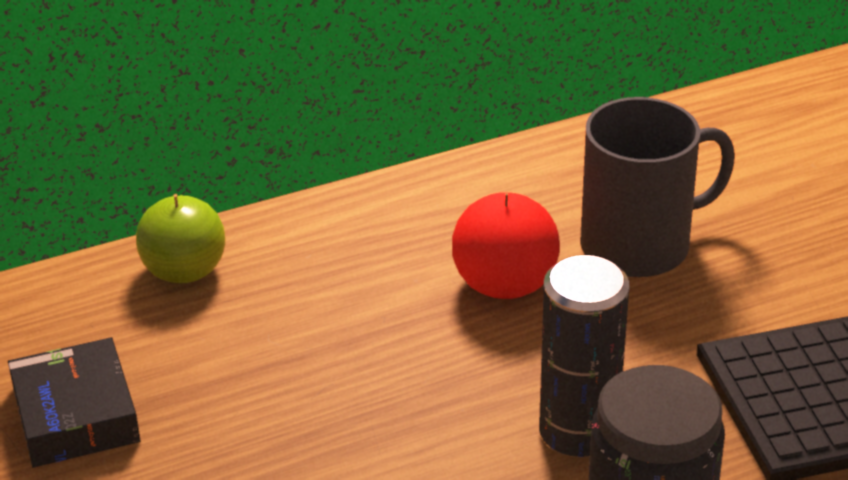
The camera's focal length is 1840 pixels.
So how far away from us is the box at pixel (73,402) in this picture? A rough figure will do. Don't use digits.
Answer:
Four feet
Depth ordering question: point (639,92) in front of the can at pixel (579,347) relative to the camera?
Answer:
Nope
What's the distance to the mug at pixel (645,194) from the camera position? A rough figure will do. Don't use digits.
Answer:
Four feet
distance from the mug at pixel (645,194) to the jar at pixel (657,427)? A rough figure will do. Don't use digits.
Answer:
One foot
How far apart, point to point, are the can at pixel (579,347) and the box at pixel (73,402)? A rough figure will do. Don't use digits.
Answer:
One foot
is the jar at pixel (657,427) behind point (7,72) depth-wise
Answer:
Nope
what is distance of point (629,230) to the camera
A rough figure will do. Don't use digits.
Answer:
Four feet
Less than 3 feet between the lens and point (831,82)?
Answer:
Nope
